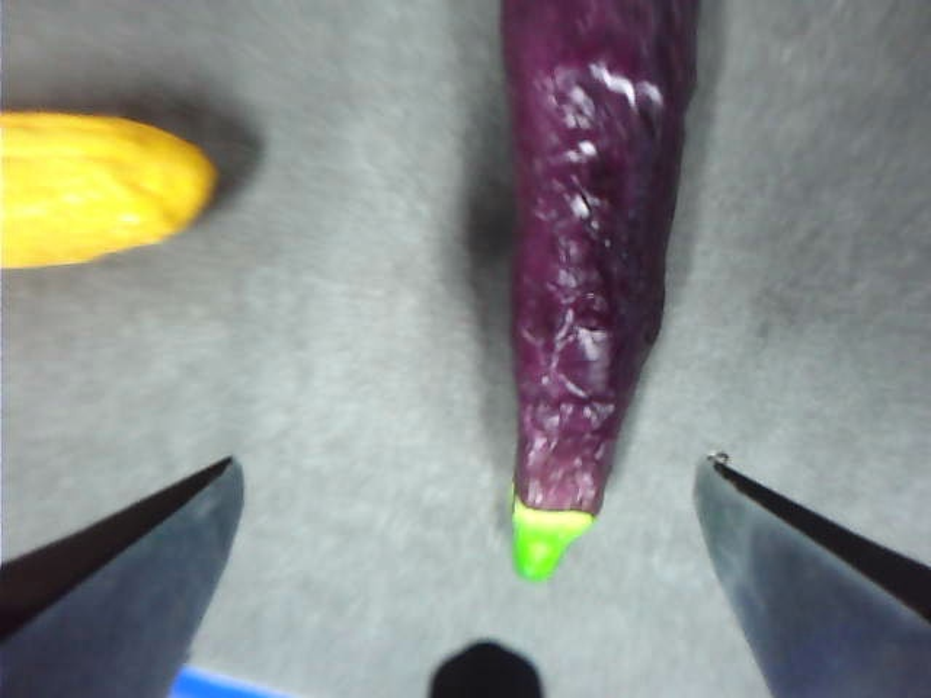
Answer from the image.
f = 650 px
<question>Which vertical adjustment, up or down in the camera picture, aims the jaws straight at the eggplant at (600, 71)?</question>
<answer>up</answer>
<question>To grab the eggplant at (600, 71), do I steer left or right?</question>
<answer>right</answer>
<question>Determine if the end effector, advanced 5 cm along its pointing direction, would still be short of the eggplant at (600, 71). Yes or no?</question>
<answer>no</answer>
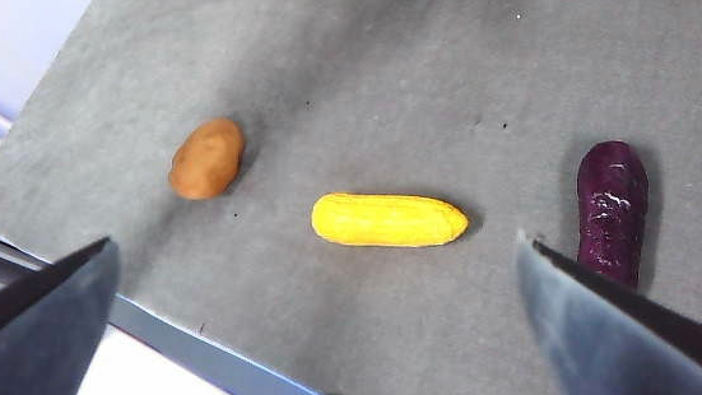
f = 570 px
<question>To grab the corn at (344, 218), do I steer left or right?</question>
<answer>right</answer>
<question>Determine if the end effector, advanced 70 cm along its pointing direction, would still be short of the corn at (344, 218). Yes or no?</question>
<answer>no</answer>
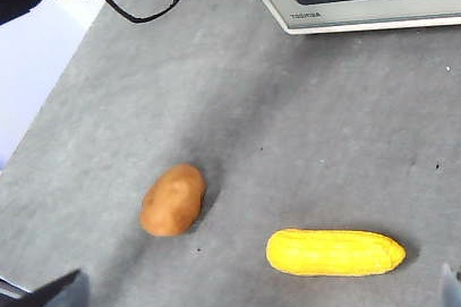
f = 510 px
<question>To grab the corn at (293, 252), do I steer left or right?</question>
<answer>right</answer>
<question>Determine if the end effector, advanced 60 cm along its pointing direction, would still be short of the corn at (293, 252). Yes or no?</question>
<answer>no</answer>
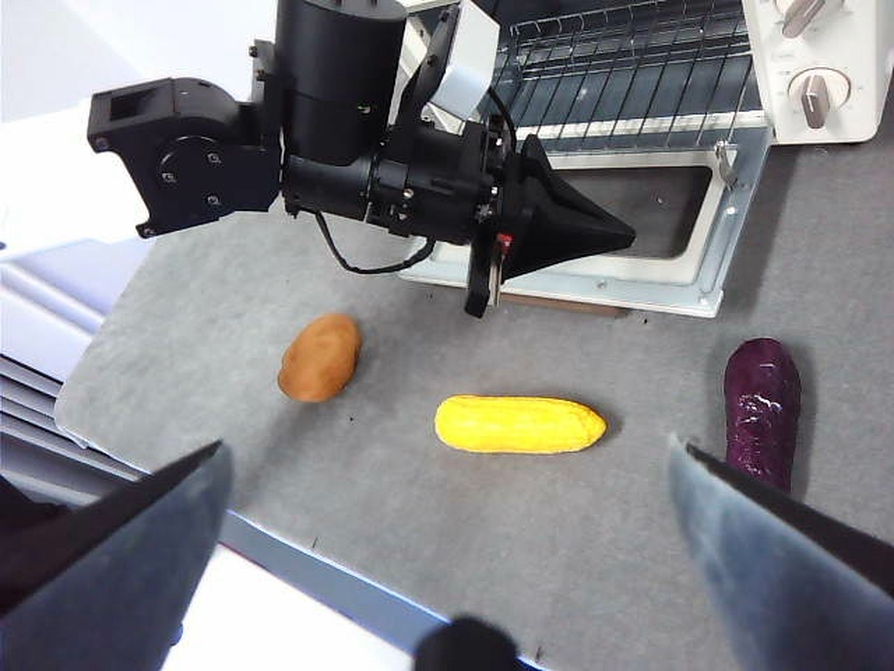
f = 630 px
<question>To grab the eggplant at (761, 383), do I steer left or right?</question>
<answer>right</answer>
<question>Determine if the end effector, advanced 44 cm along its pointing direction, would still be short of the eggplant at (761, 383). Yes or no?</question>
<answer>no</answer>
